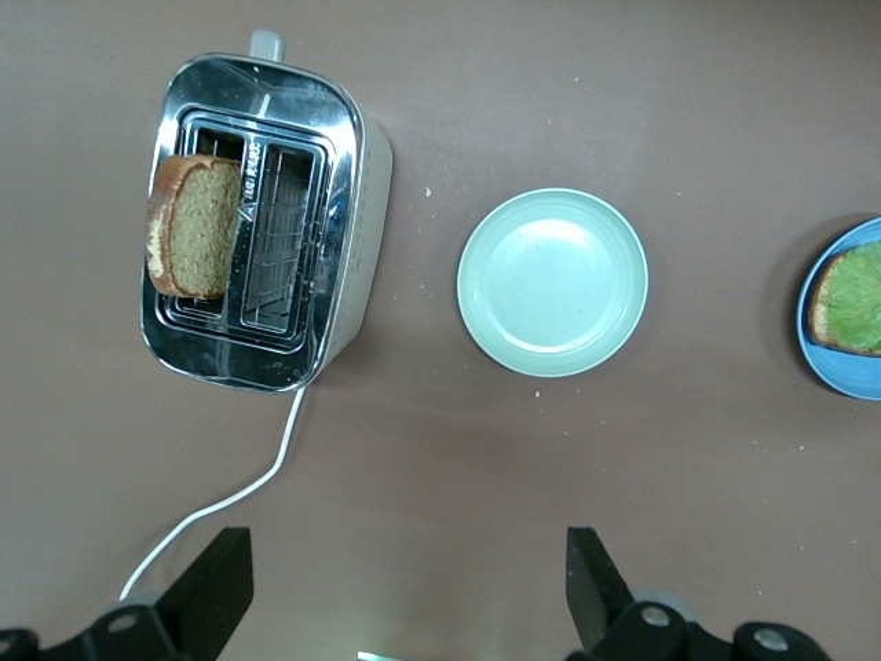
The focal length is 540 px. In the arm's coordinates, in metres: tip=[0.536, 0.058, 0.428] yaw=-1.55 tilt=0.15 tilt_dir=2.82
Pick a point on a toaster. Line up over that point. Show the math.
Toaster: pixel (262, 219)
Going straight down, the gripper lands at: (455, 302)
Offset right in the image ≈ -0.141 m
Offset up in the image ≈ 0.095 m
Image right, in the arm's axes = (cos(yaw), sin(yaw)) = (cos(-1.55), sin(-1.55)) = (0.021, -1.000)
Image up, in the arm's axes = (-sin(yaw), cos(yaw)) = (1.000, 0.021)
Move = offset right × image right + offset up × image up = -0.141 × (0.021, -1.000) + 0.095 × (1.000, 0.021) = (0.092, 0.143) m
Goal = tip + move = (0.536, 0.058) + (0.092, 0.143) = (0.628, 0.201) m
Length of the move = √(0.092² + 0.143²) = 0.170 m
Lined up already (within 0.02 m)? 0.170 ≥ 0.02, so no
